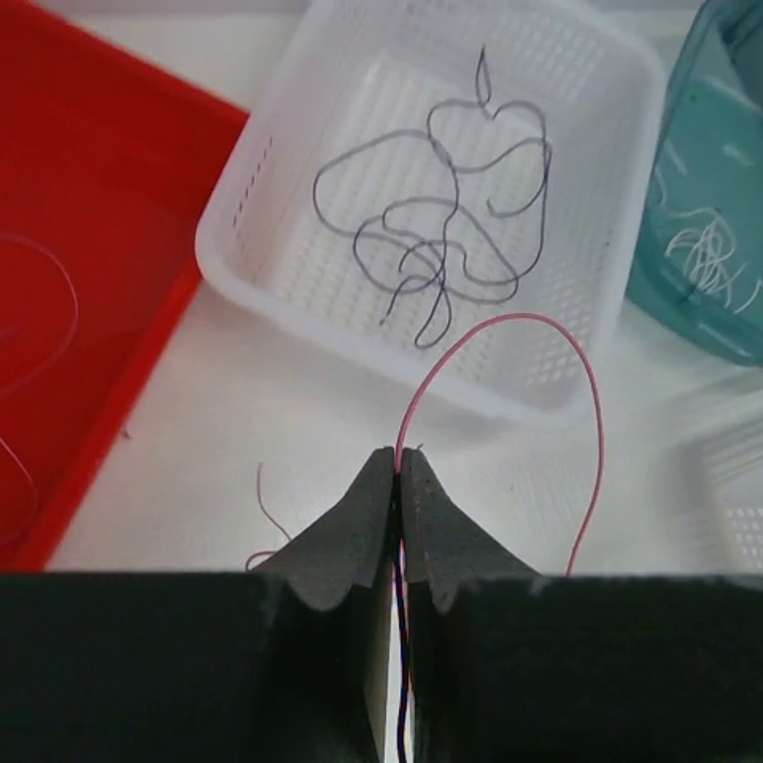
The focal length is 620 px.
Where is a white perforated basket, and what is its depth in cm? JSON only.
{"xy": [371, 64], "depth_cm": 52.9}
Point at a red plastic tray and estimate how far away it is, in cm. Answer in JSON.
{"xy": [56, 166], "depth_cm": 44.6}
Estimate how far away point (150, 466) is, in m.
0.42
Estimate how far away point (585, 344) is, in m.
0.42
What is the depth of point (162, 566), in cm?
40.4
